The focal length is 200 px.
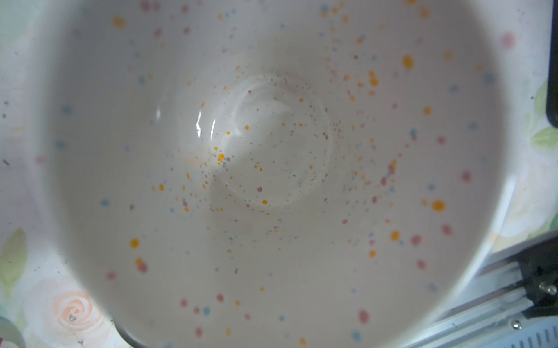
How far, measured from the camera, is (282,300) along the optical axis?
72mm

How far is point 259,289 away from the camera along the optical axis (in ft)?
0.245

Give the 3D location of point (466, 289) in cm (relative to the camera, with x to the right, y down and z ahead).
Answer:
(22.1, 13.0, 22.3)

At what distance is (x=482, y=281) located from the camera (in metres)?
0.223

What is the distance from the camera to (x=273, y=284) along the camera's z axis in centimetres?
8.0

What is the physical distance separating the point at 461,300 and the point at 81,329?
0.406m

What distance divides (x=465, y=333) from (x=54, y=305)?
1.431ft

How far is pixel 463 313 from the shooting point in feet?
0.730

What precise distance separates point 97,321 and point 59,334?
3.8cm

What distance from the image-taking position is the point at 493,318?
0.224 metres

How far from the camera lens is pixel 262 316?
0.214 ft

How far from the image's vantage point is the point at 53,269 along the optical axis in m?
0.191

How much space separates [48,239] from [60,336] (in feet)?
0.301

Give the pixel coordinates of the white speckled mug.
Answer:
(271, 181)

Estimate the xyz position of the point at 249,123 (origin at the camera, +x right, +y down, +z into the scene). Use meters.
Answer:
(-0.016, -0.028, 0.135)
